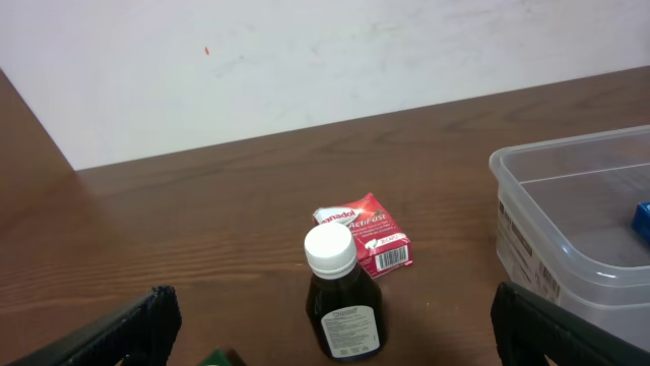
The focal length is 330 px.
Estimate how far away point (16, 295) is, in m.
0.38
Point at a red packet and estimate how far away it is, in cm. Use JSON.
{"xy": [384, 253], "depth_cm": 29.2}
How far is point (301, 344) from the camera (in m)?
0.26
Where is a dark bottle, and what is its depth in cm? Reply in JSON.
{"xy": [343, 298], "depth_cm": 20.6}
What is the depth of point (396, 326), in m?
0.26
